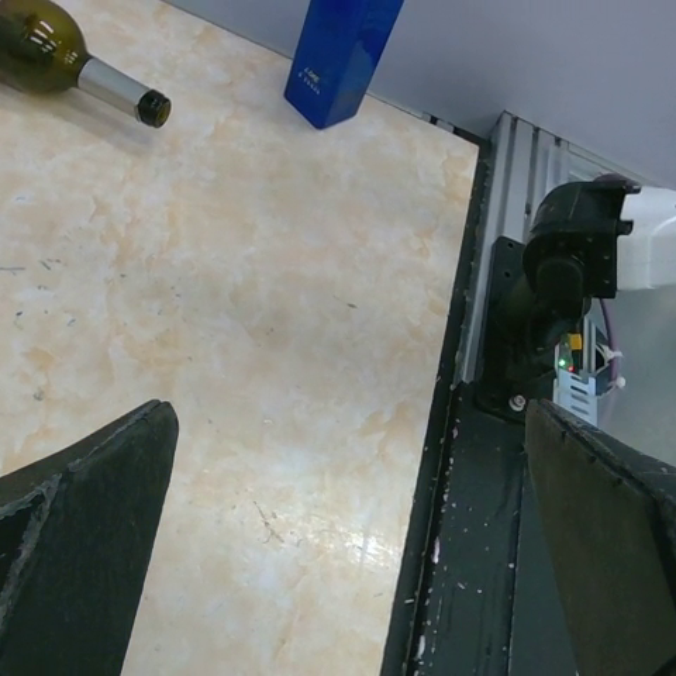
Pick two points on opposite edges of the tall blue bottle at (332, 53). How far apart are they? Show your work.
True size ≈ 7.5 cm
Endpoints: (299, 39), (373, 70)
Size in pixels = √((373 - 299)² + (70 - 39)²) = 80 px
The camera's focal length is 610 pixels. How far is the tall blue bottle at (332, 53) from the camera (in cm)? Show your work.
Depth = focal length · true size / size in pixels = 610 · 7.5 / 80 = 57.2 cm
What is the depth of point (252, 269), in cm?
50.0
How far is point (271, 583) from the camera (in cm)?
38.2
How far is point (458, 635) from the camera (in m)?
0.400
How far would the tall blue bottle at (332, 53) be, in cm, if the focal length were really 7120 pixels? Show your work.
Depth = focal length · true size / size in pixels = 7120 · 7.5 / 80 = 667.5 cm
